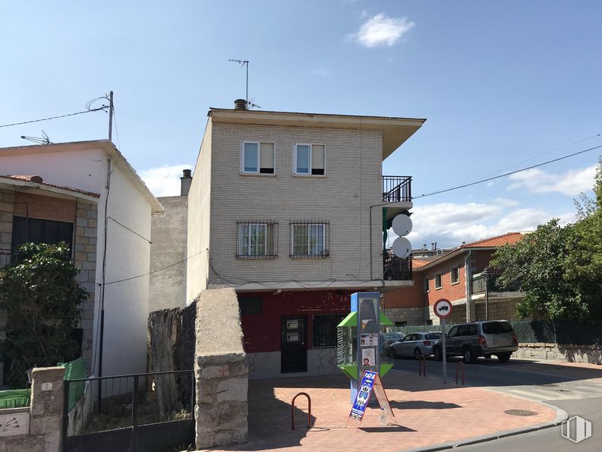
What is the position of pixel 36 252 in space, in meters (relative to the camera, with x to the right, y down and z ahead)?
(-6.34, 0.64, 12.80)

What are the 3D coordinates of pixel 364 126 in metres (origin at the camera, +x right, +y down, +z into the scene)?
(2.21, -3.49, 18.77)

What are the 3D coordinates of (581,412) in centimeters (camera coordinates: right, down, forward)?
(568, 378, 1081)

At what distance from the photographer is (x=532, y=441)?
857cm

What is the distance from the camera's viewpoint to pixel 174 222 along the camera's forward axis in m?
29.9

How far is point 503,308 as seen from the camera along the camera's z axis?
103 feet

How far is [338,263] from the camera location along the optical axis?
18.2m

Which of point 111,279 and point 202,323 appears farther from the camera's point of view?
point 111,279

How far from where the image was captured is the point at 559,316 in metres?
22.8

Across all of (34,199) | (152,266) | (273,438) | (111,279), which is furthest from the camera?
(152,266)

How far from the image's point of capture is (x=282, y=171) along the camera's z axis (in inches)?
718

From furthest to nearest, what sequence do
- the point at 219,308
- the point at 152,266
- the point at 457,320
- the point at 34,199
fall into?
the point at 457,320
the point at 152,266
the point at 34,199
the point at 219,308

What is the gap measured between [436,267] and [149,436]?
1225 inches

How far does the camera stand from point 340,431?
9.61 m

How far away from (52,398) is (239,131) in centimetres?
1165

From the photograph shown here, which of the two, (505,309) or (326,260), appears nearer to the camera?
(326,260)

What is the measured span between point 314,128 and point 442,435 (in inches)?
468

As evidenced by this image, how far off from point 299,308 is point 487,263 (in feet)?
54.8

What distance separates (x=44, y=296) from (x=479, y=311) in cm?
2701

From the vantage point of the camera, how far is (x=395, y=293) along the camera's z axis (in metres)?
40.4

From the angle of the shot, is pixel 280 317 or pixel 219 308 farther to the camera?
pixel 280 317

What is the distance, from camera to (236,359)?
29.0 feet

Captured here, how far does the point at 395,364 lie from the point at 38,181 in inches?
699
